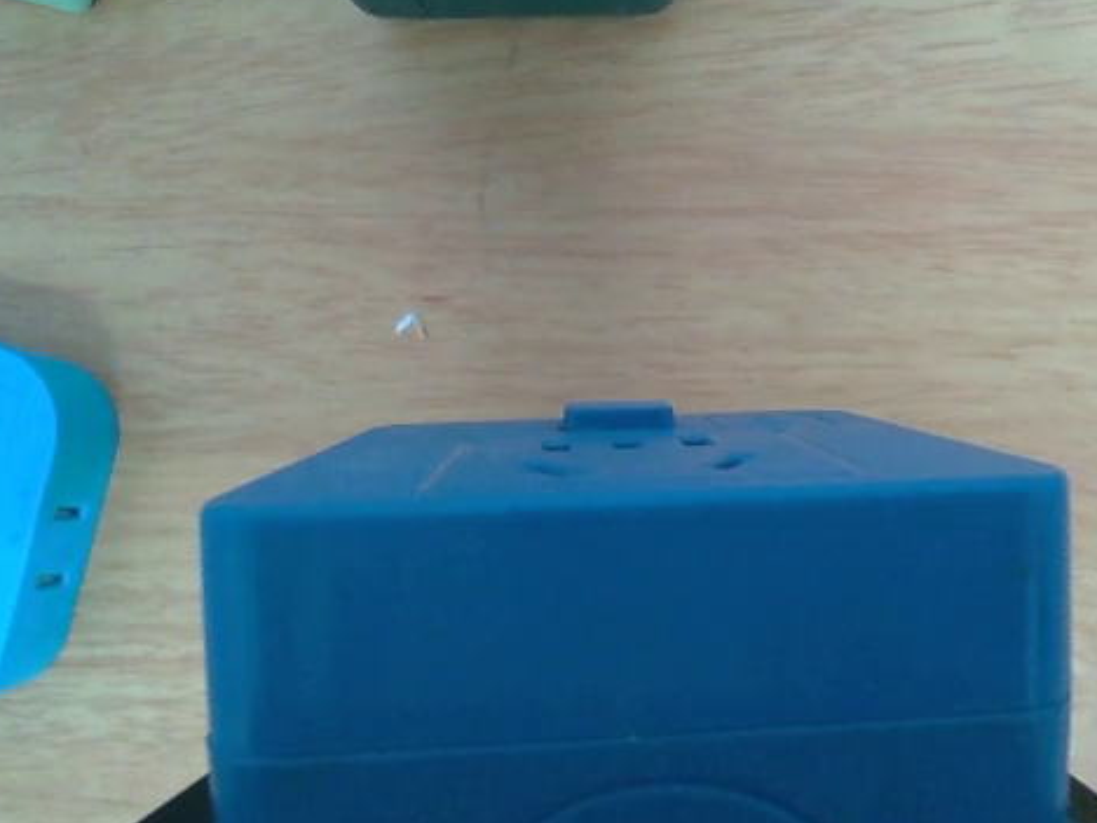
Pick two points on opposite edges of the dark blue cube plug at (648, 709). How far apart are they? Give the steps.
Real span ≈ 5.9 cm
Edges: (209, 709), (1067, 709)
Apparent span = 1067 − 209 = 858 px
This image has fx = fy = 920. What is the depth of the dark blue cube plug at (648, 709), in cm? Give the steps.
Depth = focal length × real span / apparent span = 920 × 5.9 / 858 = 6.3 cm
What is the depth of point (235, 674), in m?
0.06
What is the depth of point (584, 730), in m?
0.06
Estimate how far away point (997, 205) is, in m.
0.16
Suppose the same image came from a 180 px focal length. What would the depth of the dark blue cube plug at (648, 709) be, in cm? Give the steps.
Depth = focal length × real span / apparent span = 180 × 5.9 / 858 = 1.2 cm
